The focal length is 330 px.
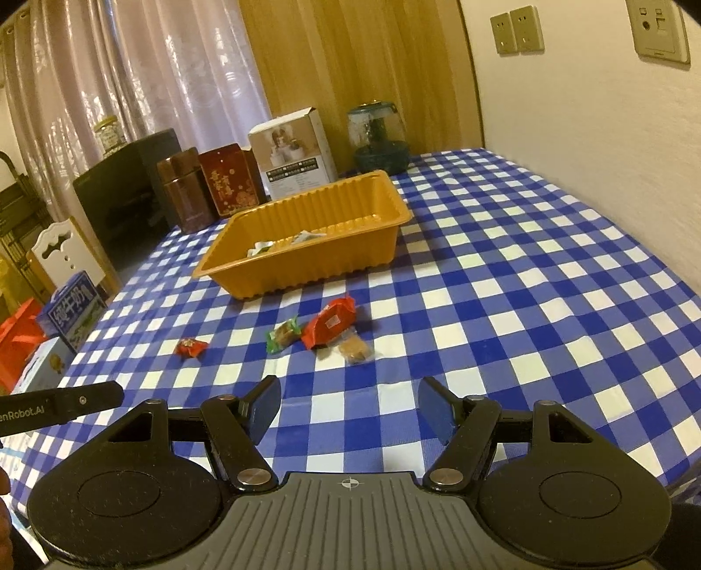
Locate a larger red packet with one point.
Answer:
[331,322]

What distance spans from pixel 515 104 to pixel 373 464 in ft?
2.283

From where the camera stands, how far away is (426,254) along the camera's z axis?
40.4cm

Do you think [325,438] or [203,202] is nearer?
[325,438]

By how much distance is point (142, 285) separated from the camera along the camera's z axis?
554mm

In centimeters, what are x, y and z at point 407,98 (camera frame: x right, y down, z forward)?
(13.5, -49.5, 67.4)

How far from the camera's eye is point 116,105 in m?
1.161

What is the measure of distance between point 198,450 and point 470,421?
231mm

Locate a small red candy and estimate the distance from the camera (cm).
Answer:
[190, 347], 34.1 cm

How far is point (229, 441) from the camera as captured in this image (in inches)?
2.74

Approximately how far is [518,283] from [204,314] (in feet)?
1.293

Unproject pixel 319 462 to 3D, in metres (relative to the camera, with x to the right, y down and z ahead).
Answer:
(-0.023, 0.115, 0.216)

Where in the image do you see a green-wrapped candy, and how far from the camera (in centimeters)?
[282, 335], 32.7 centimeters

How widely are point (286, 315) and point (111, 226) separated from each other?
924 mm

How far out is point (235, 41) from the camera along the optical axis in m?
1.114

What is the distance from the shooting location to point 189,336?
0.385 metres

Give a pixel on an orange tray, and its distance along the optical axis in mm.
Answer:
(332, 205), 528 mm

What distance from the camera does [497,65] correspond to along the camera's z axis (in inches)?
20.26

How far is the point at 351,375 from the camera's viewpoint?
0.910 ft

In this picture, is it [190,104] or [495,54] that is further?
[190,104]

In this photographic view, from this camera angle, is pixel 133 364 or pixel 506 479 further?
pixel 133 364
